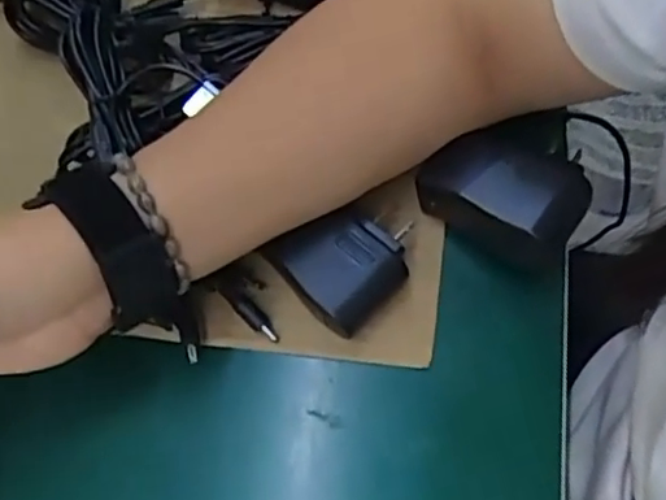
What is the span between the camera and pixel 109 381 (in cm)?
35.0

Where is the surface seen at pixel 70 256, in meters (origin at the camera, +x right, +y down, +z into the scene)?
(-0.090, 0.002, 0.266)

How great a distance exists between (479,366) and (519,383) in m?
0.022

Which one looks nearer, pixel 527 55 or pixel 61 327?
pixel 61 327

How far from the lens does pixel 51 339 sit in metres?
0.277

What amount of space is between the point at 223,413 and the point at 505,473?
14.2cm

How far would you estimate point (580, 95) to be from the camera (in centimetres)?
33.5

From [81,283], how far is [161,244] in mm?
30

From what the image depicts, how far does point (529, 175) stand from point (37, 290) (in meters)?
0.207

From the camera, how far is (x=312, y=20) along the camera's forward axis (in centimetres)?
32.7

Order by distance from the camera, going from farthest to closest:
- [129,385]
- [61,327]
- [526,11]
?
[129,385] > [526,11] > [61,327]

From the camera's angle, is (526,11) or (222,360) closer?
(526,11)

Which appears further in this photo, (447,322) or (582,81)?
(447,322)

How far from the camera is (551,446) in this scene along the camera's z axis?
37.2 centimetres

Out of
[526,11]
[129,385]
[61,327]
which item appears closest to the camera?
[61,327]

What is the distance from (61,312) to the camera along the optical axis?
0.890 ft

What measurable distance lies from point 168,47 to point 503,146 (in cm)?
17.8

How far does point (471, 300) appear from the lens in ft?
1.217

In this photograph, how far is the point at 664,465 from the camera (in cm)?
27.2

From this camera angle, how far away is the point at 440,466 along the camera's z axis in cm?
37.5

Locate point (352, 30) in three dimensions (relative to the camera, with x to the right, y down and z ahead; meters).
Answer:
(0.008, -0.093, 0.317)

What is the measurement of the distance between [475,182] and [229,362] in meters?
0.142

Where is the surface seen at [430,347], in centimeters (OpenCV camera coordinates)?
(4.4, 4.4, 34.3)
